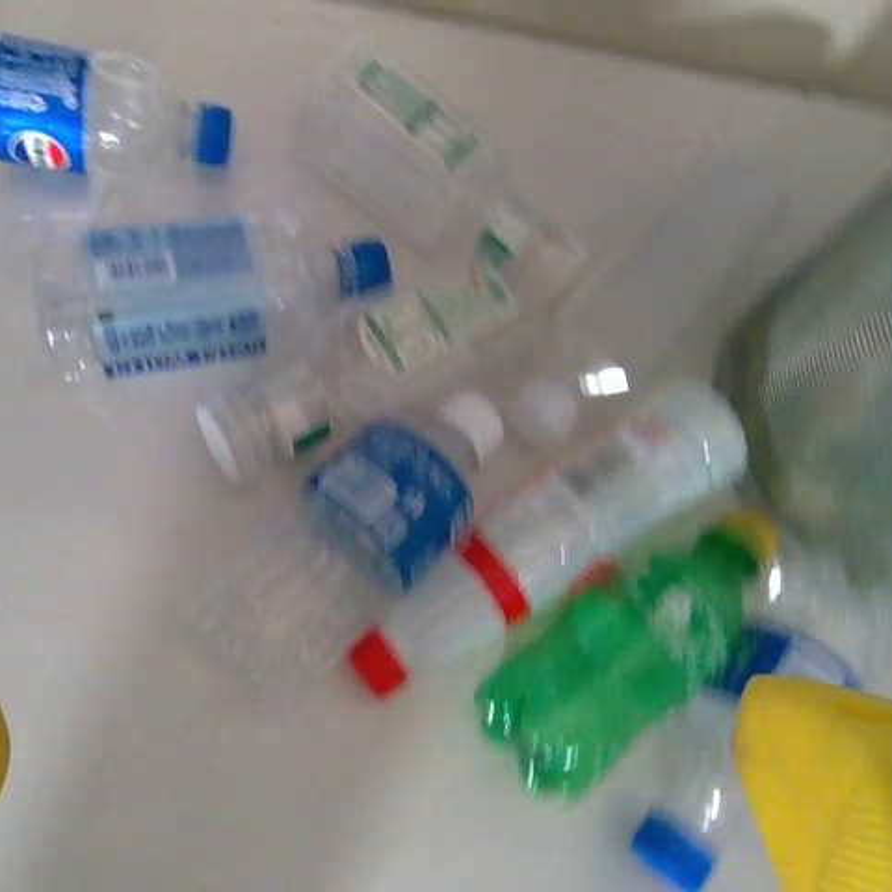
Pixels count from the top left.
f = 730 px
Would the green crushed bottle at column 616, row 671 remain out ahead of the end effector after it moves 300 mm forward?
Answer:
no
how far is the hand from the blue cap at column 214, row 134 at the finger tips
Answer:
352 mm
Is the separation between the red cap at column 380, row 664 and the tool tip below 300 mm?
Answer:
yes
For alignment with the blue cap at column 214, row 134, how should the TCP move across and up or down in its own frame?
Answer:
77 mm to the left and 54 mm up
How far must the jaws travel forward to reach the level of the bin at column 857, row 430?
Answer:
217 mm
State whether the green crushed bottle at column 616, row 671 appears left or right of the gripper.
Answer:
right
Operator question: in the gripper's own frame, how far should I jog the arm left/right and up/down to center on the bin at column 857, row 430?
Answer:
213 mm to the right and 58 mm down
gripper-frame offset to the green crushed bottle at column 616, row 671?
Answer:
101 mm to the right, 135 mm down and 154 mm forward
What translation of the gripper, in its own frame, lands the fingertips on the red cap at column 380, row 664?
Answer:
7 mm to the right, 139 mm down and 162 mm forward
